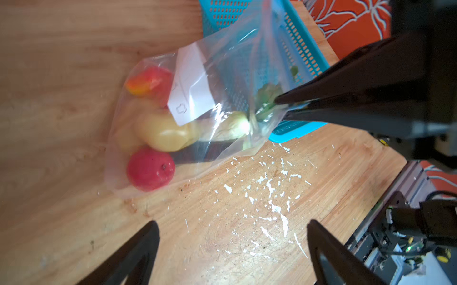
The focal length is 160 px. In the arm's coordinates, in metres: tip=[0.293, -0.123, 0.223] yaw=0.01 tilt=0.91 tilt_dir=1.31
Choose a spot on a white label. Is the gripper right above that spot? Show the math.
White label: at (190, 83)
Going straight down, the gripper lands at: (190, 216)
Gap right in the image ~ -0.031 m
Gap up in the image ~ 0.131 m
Image right, in the arm's axes = (cos(yaw), sin(yaw)) = (cos(0.01), sin(0.01)) = (1.000, 0.010)
Image up, in the arm's axes = (-sin(yaw), cos(yaw)) = (-0.010, 1.000)
Move = gap right * image right + gap up * image up = -0.031 * (1.000, 0.010) + 0.131 * (-0.010, 1.000) = (-0.032, 0.131) m
Target = tip + move = (0.293, -0.123) + (-0.032, 0.131) = (0.261, 0.008) m
Distance to move = sqrt((-0.032)**2 + 0.131**2) = 0.135 m
Lined up (within 0.02 m)? 0.135 >= 0.02, so no
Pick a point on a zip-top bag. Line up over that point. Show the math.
Zip-top bag: at (197, 116)
Going straight down, the gripper lands at: (190, 216)
Gap right in the image ~ -0.018 m, after correcting for the viewing angle (in raw pixels, the point is right of the landing spot)
Gap up in the image ~ 0.106 m
Image right, in the arm's axes = (cos(yaw), sin(yaw)) = (cos(0.01), sin(0.01)) = (1.000, 0.010)
Image up, in the arm's axes = (-sin(yaw), cos(yaw)) = (-0.010, 1.000)
Move = gap right * image right + gap up * image up = -0.018 * (1.000, 0.010) + 0.106 * (-0.010, 1.000) = (-0.019, 0.106) m
Target = tip + move = (0.293, -0.123) + (-0.019, 0.106) = (0.274, -0.017) m
Distance to move = sqrt((-0.019)**2 + 0.106**2) = 0.108 m
Already lined up (within 0.02 m)? 0.108 >= 0.02, so no
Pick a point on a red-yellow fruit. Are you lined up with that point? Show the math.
Red-yellow fruit: at (148, 81)
Going straight down, the gripper lands at: (190, 216)
Gap right in the image ~ -0.091 m
Gap up in the image ~ 0.181 m
Image right, in the arm's axes = (cos(yaw), sin(yaw)) = (cos(0.01), sin(0.01)) = (1.000, 0.010)
Image up, in the arm's axes = (-sin(yaw), cos(yaw)) = (-0.010, 1.000)
Move = gap right * image right + gap up * image up = -0.091 * (1.000, 0.010) + 0.181 * (-0.010, 1.000) = (-0.093, 0.180) m
Target = tip + move = (0.293, -0.123) + (-0.093, 0.180) = (0.200, 0.057) m
Distance to move = sqrt((-0.093)**2 + 0.180**2) = 0.203 m
Lined up (within 0.02 m)? 0.203 >= 0.02, so no
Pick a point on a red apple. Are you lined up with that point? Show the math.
Red apple: at (149, 168)
Going straight down, the gripper lands at: (190, 216)
Gap right in the image ~ -0.067 m
Gap up in the image ~ 0.057 m
Image right, in the arm's axes = (cos(yaw), sin(yaw)) = (cos(0.01), sin(0.01)) = (1.000, 0.010)
Image up, in the arm's axes = (-sin(yaw), cos(yaw)) = (-0.010, 1.000)
Move = gap right * image right + gap up * image up = -0.067 * (1.000, 0.010) + 0.057 * (-0.010, 1.000) = (-0.068, 0.056) m
Target = tip + move = (0.293, -0.123) + (-0.068, 0.056) = (0.225, -0.067) m
Distance to move = sqrt((-0.068)**2 + 0.056**2) = 0.088 m
Lined up (within 0.02 m)? 0.088 >= 0.02, so no
